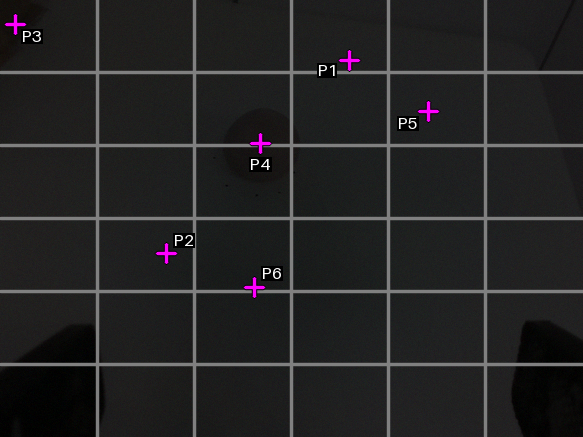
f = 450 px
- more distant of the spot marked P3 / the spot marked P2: The spot marked P3
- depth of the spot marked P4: 50.9 cm
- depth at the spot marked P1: 69.5 cm
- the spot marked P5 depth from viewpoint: 62.5 cm
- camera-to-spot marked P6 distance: 43.0 cm
